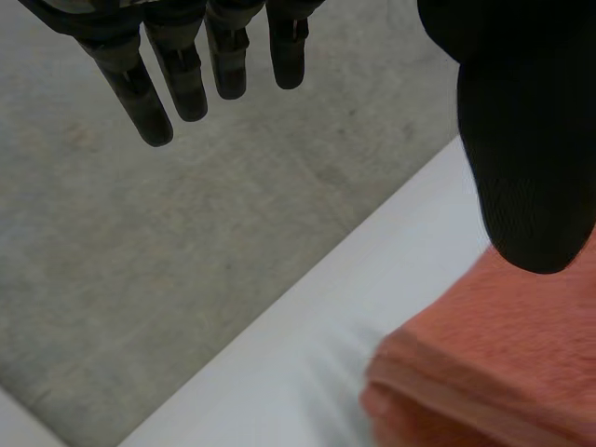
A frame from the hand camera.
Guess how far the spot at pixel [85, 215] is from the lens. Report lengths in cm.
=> ~56.1 cm.
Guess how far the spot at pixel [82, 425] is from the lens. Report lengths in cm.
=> ~56.7 cm.
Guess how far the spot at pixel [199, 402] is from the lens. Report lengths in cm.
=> ~49.1 cm.
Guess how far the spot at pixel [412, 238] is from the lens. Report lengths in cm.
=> ~45.6 cm.
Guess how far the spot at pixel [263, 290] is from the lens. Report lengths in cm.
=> ~63.3 cm.
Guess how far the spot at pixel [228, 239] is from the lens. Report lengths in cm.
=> ~61.7 cm.
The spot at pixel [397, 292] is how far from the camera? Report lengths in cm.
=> ~37.2 cm.
